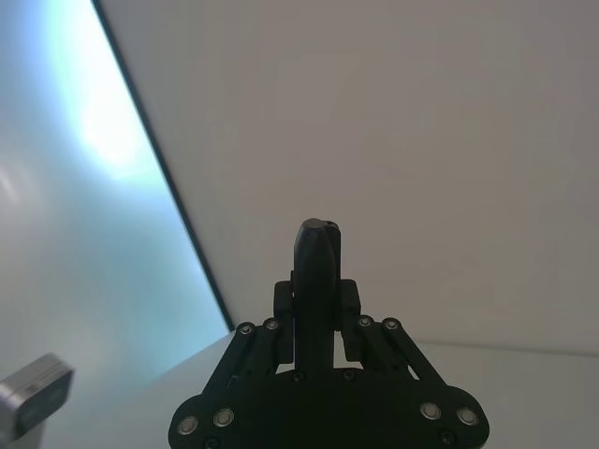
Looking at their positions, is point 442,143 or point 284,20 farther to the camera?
point 284,20

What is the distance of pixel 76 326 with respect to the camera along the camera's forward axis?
3.048 ft

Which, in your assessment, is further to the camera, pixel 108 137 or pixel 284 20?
pixel 108 137

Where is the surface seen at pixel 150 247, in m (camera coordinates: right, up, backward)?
(-0.393, -0.060, -0.954)

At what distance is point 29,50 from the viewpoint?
83.3 centimetres

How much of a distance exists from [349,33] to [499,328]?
462mm

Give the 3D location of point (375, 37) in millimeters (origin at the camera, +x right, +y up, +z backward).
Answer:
(98, 247, -483)

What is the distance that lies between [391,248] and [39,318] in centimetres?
87.8

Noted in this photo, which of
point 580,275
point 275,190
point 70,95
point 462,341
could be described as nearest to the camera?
point 580,275

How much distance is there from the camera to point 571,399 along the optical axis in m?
0.380

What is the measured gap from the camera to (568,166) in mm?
388

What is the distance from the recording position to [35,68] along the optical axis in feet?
2.757

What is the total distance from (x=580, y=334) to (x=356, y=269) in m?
0.324

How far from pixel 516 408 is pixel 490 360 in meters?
0.102

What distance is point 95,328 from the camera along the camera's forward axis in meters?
0.942

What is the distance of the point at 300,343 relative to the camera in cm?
15.8

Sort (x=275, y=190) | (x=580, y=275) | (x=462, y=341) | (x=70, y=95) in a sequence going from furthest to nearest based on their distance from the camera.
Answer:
(x=70, y=95) → (x=275, y=190) → (x=462, y=341) → (x=580, y=275)

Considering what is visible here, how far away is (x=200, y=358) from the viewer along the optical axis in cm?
83.9

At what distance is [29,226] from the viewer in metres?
0.873

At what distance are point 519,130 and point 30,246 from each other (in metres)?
1.026

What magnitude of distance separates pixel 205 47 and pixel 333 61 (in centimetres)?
29.4

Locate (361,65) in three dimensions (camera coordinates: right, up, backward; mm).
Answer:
(84, 223, -510)

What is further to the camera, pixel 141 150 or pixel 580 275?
pixel 141 150
